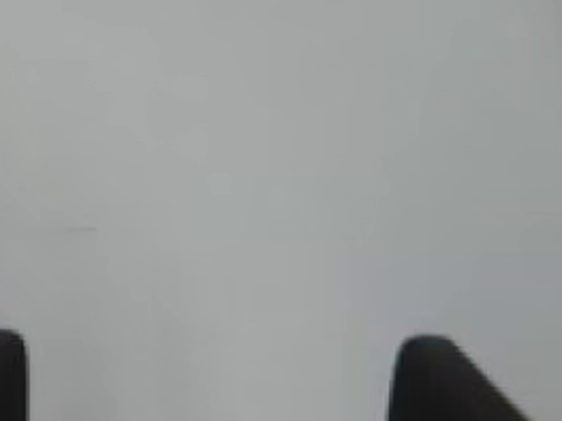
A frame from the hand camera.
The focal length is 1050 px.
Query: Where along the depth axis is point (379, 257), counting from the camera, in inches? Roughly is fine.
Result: Looks like 16 inches.
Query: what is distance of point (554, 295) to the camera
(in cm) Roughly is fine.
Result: Point (554, 295) sits about 40 centimetres away.
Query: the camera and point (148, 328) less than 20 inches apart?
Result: yes
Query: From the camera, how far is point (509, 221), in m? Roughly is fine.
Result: Depth: 0.42 metres.
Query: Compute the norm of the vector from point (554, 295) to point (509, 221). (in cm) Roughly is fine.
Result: The distance is about 3 centimetres.
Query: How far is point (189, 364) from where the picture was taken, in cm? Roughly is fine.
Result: Looks like 37 centimetres.
